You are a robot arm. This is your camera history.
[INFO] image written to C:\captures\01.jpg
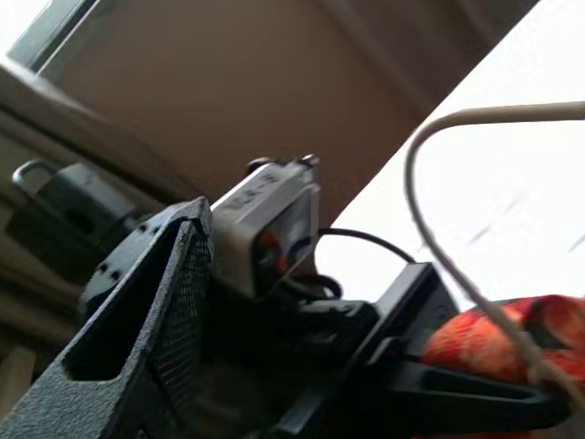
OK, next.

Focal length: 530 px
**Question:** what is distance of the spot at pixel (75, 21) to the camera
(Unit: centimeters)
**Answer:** 144 centimeters.

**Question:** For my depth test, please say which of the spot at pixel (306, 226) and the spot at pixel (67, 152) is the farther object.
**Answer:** The spot at pixel (67, 152).

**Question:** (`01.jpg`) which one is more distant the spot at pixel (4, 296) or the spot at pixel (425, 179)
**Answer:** The spot at pixel (4, 296).

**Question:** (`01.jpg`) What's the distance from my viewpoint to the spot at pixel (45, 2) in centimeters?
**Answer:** 148 centimeters.

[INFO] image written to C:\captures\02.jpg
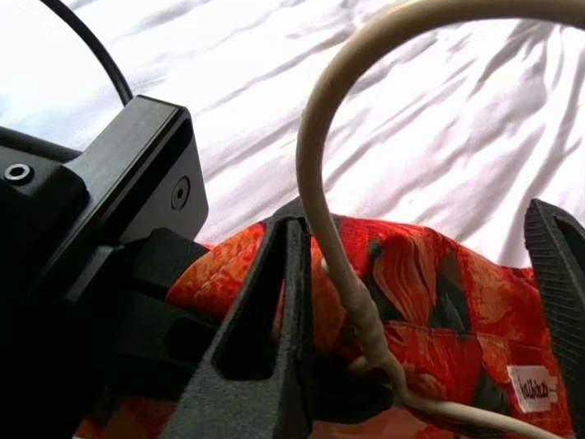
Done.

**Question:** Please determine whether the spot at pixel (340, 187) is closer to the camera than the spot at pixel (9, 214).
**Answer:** No.

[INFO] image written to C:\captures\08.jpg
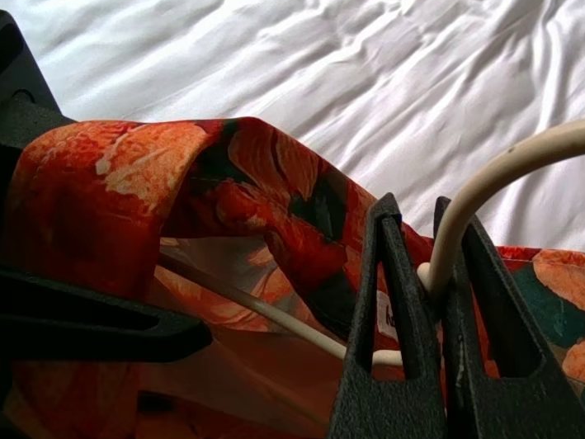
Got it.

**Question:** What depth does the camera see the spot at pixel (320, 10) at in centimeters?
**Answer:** 61 centimeters.

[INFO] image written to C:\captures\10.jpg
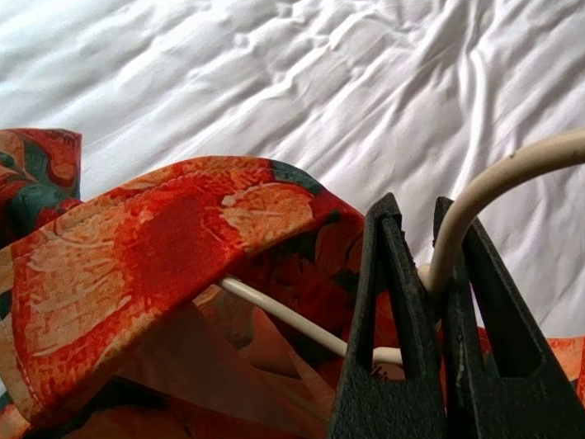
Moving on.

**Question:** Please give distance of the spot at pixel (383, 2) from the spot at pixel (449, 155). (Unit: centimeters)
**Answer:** 21 centimeters.

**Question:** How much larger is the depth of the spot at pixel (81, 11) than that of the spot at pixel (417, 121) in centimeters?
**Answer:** 11 centimeters.

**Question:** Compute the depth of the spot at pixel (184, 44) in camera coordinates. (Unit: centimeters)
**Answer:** 64 centimeters.

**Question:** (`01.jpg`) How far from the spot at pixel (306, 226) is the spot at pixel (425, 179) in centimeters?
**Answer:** 70 centimeters.

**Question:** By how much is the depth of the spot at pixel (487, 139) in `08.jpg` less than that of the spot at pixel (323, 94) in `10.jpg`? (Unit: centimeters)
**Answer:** 8 centimeters.

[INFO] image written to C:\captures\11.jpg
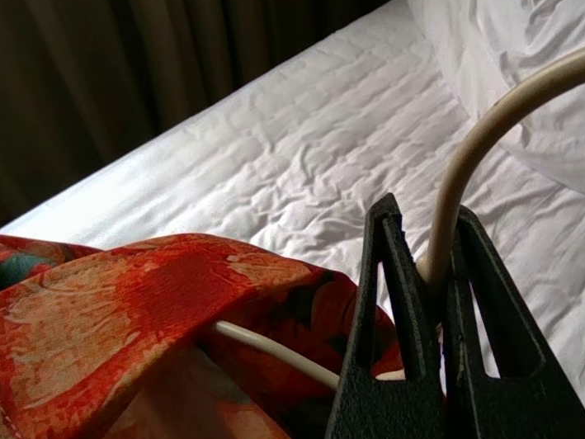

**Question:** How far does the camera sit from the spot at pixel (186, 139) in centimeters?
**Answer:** 112 centimeters.

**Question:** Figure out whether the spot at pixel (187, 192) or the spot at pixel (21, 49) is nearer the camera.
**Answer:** The spot at pixel (187, 192).

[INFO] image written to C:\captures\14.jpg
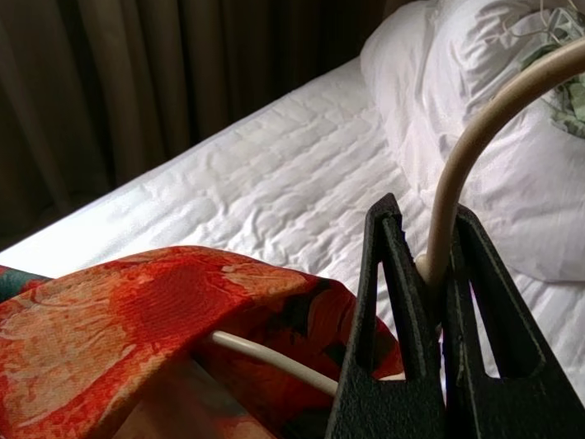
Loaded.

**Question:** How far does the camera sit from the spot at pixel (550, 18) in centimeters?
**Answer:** 105 centimeters.

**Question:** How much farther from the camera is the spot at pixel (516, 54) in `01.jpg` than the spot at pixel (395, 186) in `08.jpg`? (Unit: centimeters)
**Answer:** 37 centimeters.

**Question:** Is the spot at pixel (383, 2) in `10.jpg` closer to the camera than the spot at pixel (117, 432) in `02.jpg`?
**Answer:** No.

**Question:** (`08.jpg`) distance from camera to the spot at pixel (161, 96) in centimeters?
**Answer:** 61 centimeters.

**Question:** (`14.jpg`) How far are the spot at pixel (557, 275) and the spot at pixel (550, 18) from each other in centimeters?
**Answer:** 54 centimeters.

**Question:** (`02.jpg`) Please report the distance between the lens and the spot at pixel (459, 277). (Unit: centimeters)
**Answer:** 15 centimeters.

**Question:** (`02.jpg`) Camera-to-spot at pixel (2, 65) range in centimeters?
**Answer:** 64 centimeters.

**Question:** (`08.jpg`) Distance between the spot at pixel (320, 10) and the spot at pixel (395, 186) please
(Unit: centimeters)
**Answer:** 23 centimeters.

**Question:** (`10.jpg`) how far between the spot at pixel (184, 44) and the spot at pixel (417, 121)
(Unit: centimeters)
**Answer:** 28 centimeters.

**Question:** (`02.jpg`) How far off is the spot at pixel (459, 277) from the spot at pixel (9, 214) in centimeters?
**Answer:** 11 centimeters.

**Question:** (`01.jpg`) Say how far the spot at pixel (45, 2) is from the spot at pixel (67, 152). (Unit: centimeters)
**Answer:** 38 centimeters.

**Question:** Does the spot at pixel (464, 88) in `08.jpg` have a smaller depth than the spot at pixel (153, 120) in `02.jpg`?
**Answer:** No.

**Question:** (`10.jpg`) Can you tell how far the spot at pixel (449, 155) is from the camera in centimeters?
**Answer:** 54 centimeters.

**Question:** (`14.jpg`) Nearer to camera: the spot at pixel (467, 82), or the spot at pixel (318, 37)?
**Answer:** The spot at pixel (467, 82).

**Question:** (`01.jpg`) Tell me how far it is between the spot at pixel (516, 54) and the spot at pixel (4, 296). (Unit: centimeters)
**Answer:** 140 centimeters.

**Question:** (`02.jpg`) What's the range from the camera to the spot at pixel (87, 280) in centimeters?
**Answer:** 13 centimeters.

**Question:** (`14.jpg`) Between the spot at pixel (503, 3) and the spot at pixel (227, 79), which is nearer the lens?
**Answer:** The spot at pixel (503, 3).

